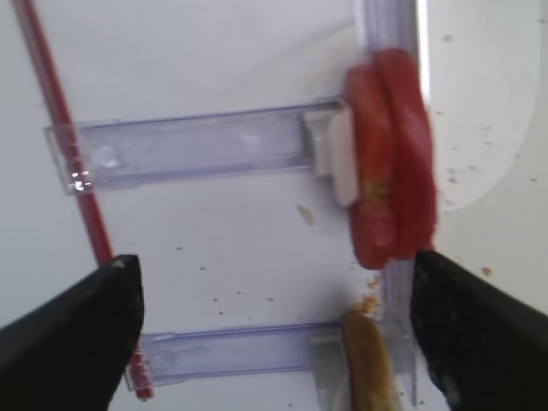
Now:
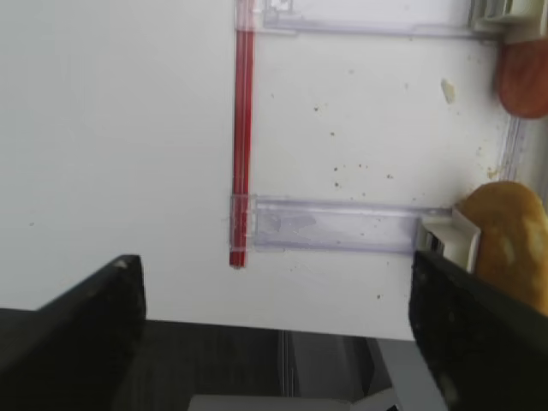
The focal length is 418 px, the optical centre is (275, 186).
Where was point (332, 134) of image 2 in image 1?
[202, 268]
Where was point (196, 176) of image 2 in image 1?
hidden
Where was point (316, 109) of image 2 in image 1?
[179, 248]
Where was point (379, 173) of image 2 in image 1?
[259, 298]
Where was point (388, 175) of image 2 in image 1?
[269, 298]
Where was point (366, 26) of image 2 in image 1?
[205, 167]
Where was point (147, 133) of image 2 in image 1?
[19, 296]
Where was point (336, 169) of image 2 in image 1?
[215, 299]
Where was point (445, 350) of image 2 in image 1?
on the gripper
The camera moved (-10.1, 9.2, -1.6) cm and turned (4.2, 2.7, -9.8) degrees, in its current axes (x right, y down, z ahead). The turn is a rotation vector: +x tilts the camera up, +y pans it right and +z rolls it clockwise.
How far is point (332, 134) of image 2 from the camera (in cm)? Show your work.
In image 1: (202, 268)
Lens distortion: small
With the camera's turn undone = (202, 268) rotated by (-4.2, -2.7, 9.8) degrees = (164, 285)
Disparity in x = 164 - 332 = -168 px
Pixels from centre = 164 - 275 = -111 px
Depth = (focal length * move right - pixels from centre * move ahead) / disparity = (418 * (-10.1) - (-111) * (-1.6)) / (-168) = (-4221.8 - 177.6) / (-168) = -4399.4 / (-168) = 26.2 cm
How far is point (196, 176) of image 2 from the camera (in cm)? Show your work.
In image 1: hidden, so can't triangulate
Depth ≈ 27.3 cm
